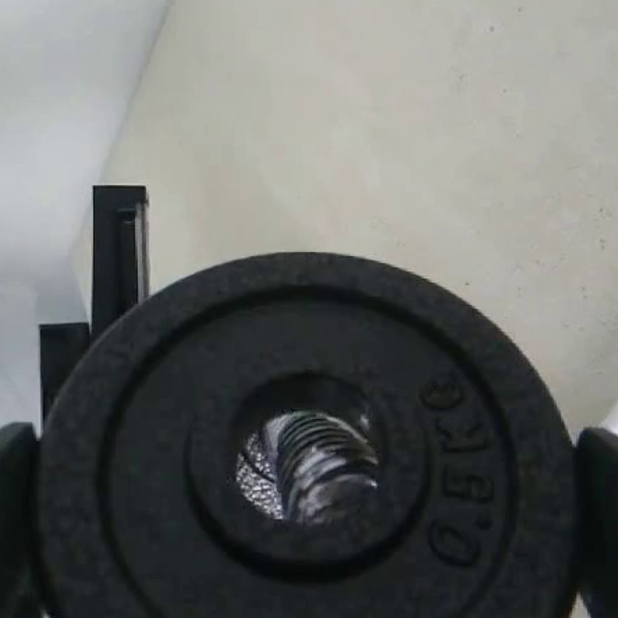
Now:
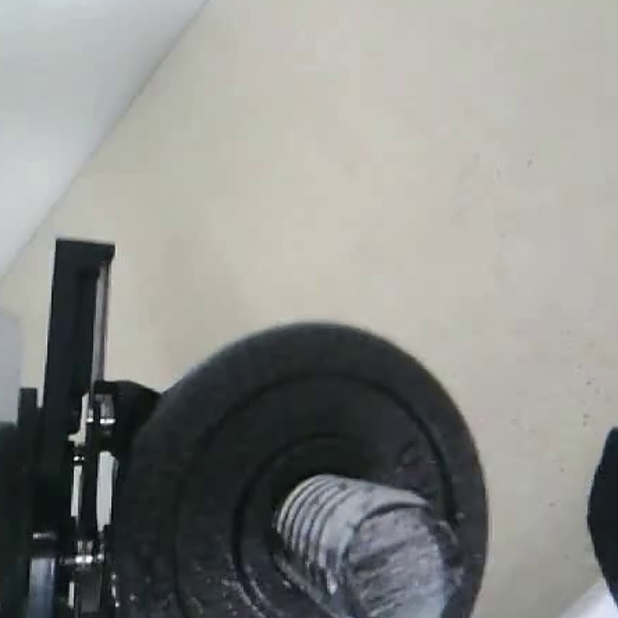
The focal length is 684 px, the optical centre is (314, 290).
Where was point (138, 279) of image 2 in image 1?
[185, 219]
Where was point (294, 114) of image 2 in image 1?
[293, 23]
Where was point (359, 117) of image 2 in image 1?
[353, 8]
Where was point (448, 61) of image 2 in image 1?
out of view
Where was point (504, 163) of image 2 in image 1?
[495, 14]
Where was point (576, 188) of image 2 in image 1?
[567, 20]
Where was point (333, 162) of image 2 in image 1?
[336, 59]
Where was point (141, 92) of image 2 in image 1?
[153, 42]
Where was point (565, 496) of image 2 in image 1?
[592, 318]
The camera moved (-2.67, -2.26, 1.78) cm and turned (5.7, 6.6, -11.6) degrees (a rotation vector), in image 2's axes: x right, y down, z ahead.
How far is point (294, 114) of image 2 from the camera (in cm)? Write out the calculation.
Same point in image 1: (293, 23)
Lens distortion: small
Corrected for the turn = (293, 23) rotated by (-5.7, -6.6, 11.6) degrees = (262, 90)
Disparity in x = 262 - 294 = -32 px
Pixels from centre = 262 - 314 = -52 px
Depth = (focal length · move right - pixels from centre · move ahead) / disparity = (684 · (-2.67) - (-52) · 1.78) / (-32) = (-1826.28 - (-92.56)) / (-32) = -1733.72 / (-32) = 54.2 cm
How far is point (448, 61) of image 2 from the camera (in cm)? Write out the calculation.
Same point in image 1: out of view, so can't triangulate
Depth ≈ 44.3 cm
